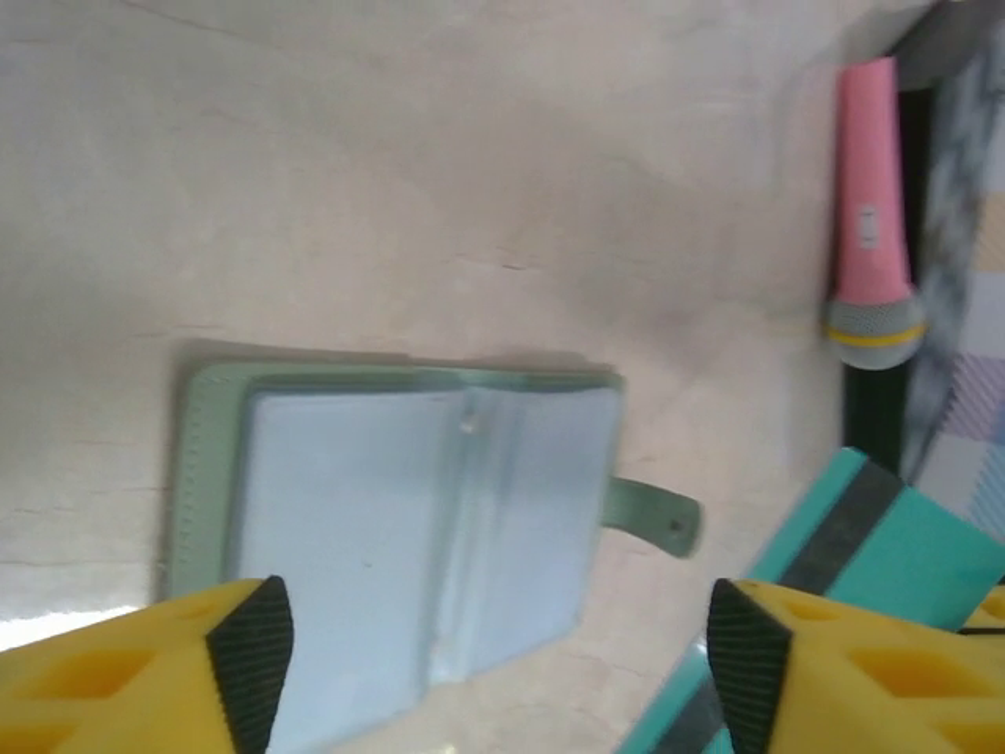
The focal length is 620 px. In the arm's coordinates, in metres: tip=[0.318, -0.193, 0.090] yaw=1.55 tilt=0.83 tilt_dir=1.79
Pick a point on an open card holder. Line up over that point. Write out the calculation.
Open card holder: pixel (393, 487)
Where the gripper would land: (281, 485)
Error right in the image ≈ 0.030 m
Error up in the image ≈ -0.012 m
Image right, in the arm's axes = (cos(yaw), sin(yaw)) = (cos(1.55), sin(1.55)) = (0.021, 1.000)
Image up, in the arm's axes = (-sin(yaw), cos(yaw)) = (-1.000, 0.021)
Move = error right · image right + error up · image up = 0.030 · (0.021, 1.000) + (-0.012) · (-1.000, 0.021) = (0.013, 0.030) m
Target = tip + move = (0.318, -0.193) + (0.013, 0.030) = (0.331, -0.163) m
Distance to move = √(0.013² + 0.030²) = 0.033 m
Lined up already (within 0.02 m)? 0.033 ≥ 0.02, so no
